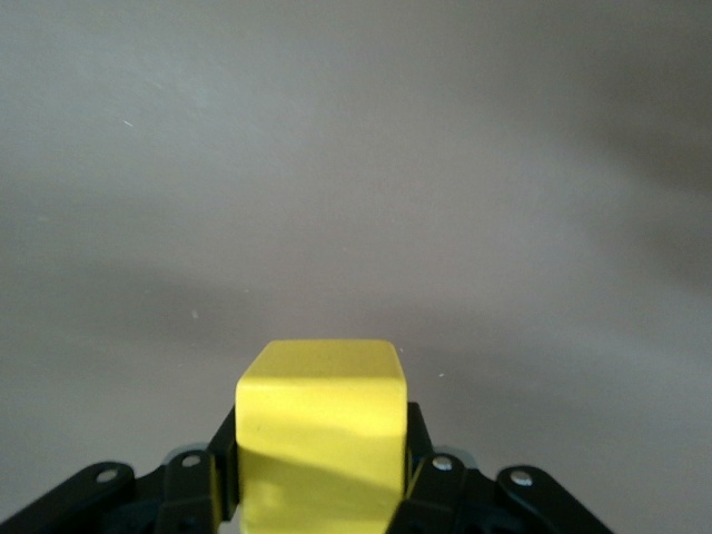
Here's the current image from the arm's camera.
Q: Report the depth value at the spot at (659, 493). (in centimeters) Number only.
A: 33.8
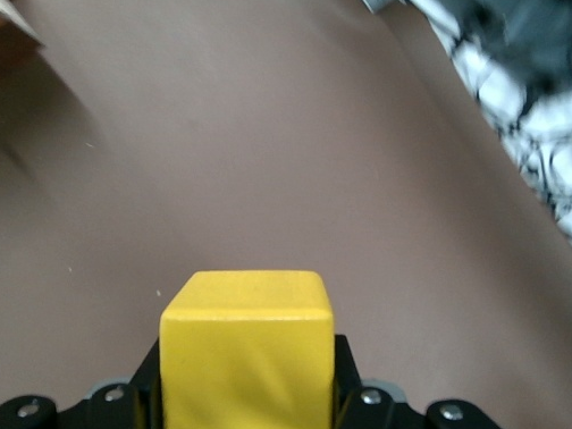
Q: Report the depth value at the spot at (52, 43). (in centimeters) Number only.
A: 48.5
